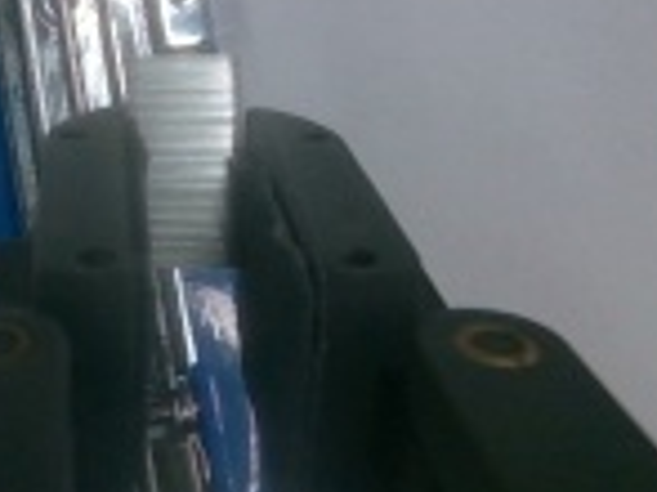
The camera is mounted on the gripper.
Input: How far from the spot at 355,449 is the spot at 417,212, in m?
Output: It comes to 0.119 m.
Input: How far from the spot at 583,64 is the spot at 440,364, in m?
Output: It comes to 0.151 m.
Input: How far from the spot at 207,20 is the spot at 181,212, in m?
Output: It comes to 0.083 m.
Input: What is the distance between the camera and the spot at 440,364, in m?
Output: Depth: 0.073 m.
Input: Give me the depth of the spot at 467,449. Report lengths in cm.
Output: 6.6 cm from the camera.
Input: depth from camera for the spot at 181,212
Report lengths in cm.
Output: Its depth is about 10.2 cm.
